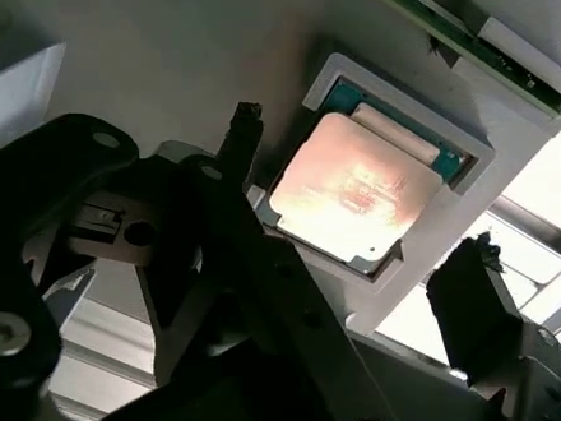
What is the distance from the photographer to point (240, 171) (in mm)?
121

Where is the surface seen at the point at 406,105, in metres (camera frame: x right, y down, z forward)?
(0.036, -0.030, 0.142)

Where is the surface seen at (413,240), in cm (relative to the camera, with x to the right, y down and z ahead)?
(4.8, 1.1, 17.7)

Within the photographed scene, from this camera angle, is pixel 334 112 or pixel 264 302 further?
pixel 334 112

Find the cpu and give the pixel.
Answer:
[356,194]

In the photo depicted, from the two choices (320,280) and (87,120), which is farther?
(320,280)

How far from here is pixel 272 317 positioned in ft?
0.256

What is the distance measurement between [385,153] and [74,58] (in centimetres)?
9.7

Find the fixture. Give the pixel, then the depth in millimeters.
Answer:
[172, 15], 147 millimeters

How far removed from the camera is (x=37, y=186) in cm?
8.6

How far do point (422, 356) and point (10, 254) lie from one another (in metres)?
0.189

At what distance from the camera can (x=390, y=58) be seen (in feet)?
0.480

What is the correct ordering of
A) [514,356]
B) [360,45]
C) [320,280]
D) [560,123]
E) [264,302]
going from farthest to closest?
[320,280] → [360,45] → [560,123] → [514,356] → [264,302]

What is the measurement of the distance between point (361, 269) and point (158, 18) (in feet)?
0.331

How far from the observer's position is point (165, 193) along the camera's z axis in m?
0.106

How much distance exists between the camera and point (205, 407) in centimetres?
6.6

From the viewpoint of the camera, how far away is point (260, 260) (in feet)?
0.289

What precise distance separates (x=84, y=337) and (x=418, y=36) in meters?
0.188

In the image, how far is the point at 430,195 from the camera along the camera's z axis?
15.2 cm
